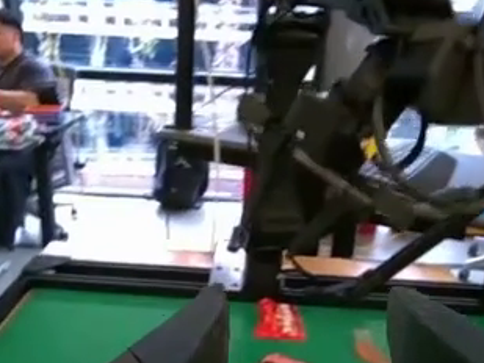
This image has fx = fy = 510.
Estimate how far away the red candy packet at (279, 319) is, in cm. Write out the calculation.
True size ≈ 6.5 cm
Edge pixels: (258, 318), (303, 321)
Size in the image = √((303 - 258)² + (321 - 318)²) = 45 px
Distance = focal length × true size / size in the image = 510 × 6.5 / 45 = 73.7 cm
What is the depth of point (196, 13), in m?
1.11
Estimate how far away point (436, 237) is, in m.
0.73
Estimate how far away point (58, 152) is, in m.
2.26
